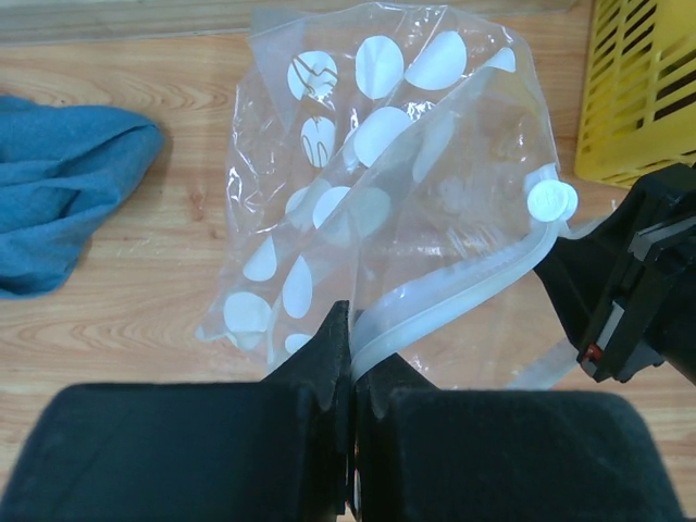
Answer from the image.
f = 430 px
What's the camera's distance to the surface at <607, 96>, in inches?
14.3 inches
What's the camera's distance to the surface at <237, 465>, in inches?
1.2 inches
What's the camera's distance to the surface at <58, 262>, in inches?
13.4 inches
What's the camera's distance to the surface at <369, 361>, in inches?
3.7 inches
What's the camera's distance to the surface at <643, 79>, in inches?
12.2 inches
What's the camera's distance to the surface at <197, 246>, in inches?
14.9 inches
